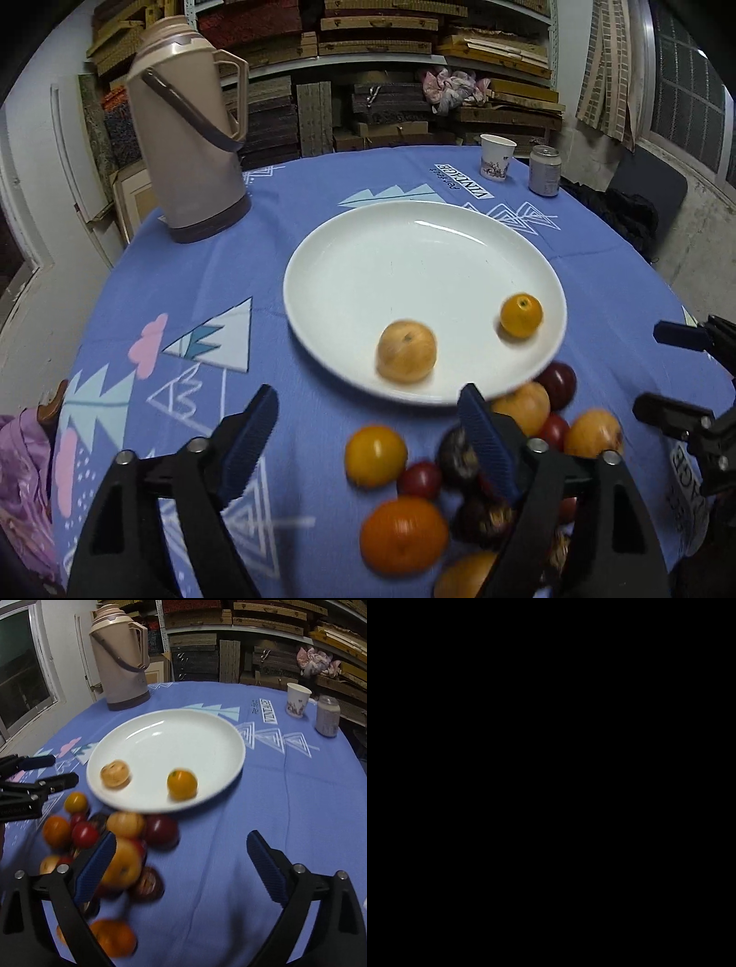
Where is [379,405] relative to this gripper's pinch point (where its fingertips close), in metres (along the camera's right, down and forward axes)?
(0.008, 0.032, 0.067)

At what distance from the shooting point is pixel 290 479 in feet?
0.53

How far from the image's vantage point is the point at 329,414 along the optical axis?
0.19 meters

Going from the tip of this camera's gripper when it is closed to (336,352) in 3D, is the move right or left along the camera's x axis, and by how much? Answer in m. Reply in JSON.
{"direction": "left", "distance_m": 0.024}

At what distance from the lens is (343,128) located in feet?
4.64

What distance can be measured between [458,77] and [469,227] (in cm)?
129.1

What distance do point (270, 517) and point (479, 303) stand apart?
0.808 feet

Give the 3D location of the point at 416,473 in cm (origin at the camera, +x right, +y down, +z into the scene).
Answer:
(2.7, 9.2, 14.3)

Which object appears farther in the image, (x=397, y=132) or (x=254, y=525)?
(x=397, y=132)

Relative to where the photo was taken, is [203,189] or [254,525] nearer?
[254,525]

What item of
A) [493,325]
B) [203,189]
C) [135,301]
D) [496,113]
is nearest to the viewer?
[493,325]

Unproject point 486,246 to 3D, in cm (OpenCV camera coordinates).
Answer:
(13.5, -7.8, 30.2)

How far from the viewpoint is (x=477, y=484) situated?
0.14 meters

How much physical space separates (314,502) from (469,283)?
236 millimetres

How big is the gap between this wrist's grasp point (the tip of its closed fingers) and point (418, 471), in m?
0.06

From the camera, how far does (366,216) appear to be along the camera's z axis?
1.043 ft

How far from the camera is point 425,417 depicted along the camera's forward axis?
18.8 cm

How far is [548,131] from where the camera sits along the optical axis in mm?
1213

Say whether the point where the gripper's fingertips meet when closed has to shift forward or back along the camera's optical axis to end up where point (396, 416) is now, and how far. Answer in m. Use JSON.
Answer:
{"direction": "forward", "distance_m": 0.060}

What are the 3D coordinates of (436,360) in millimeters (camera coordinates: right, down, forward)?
(51, 37, 211)

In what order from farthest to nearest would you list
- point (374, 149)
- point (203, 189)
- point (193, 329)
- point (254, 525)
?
point (374, 149) > point (203, 189) > point (193, 329) > point (254, 525)

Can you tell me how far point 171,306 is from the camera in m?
0.28

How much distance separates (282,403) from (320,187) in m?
0.39

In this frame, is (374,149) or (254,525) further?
(374,149)

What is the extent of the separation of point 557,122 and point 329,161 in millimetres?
1518

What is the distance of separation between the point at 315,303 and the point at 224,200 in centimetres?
27.3

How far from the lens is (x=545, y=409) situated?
0.15 m
